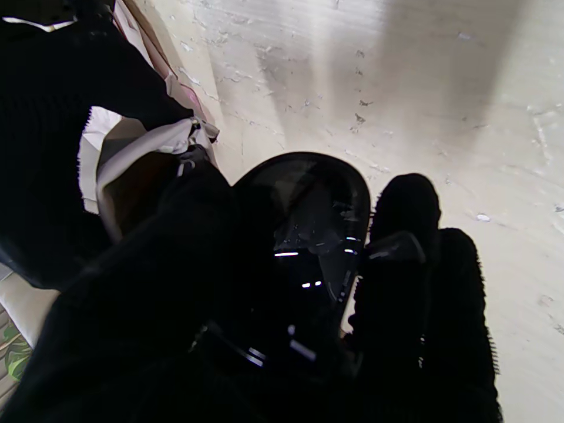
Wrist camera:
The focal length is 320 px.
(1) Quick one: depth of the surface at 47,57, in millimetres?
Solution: ~111 millimetres
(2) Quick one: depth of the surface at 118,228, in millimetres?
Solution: ~129 millimetres
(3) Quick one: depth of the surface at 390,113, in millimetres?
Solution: ~236 millimetres
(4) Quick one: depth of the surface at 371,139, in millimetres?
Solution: ~261 millimetres
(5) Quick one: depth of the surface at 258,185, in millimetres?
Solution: ~111 millimetres
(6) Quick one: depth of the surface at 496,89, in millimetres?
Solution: ~180 millimetres
